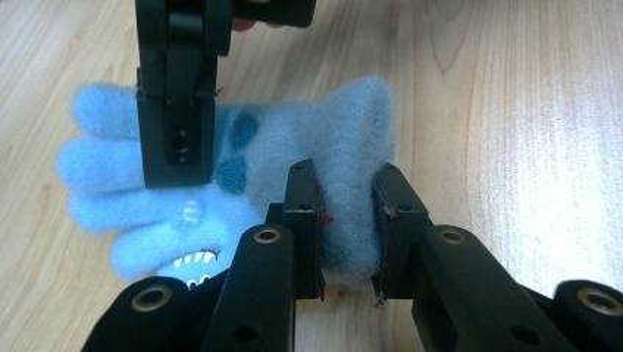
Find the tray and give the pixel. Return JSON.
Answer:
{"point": null}
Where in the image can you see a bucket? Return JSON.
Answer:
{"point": null}
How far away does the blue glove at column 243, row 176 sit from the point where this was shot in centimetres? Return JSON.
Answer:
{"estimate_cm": 10.0}
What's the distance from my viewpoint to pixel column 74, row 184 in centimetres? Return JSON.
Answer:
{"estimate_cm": 11.4}
